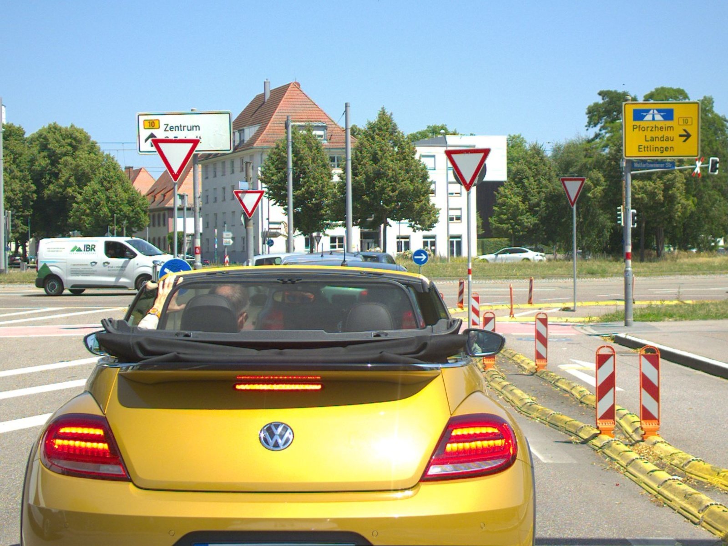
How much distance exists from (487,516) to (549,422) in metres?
9.14

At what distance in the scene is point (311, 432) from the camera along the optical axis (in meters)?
5.02

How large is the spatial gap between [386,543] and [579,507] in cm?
471

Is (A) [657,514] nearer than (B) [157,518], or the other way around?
(B) [157,518]

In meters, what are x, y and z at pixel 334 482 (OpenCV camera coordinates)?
(-0.09, 0.65, 4.88)

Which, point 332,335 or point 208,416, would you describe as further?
point 332,335

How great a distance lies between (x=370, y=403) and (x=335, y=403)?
0.39 ft

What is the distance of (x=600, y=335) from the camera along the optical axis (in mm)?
28098

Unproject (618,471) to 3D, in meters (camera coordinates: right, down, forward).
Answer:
(1.80, 1.39, 11.02)

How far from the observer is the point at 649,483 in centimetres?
1020

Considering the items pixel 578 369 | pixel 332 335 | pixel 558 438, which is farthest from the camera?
pixel 578 369

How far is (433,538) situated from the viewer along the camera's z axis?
4.88m

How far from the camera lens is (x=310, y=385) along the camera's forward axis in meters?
5.06

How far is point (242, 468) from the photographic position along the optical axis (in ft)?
16.2

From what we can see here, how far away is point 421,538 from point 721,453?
7.50 meters

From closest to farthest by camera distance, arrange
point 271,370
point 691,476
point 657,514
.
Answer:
1. point 271,370
2. point 657,514
3. point 691,476

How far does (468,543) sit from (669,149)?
26.4 m

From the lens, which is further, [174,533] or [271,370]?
[271,370]

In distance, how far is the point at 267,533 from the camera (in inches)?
188

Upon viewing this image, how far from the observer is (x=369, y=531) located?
4863 mm

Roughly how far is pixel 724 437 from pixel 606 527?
4524mm

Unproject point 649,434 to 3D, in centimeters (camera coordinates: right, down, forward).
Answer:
(229, 128, 1251)

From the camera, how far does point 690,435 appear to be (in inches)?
516
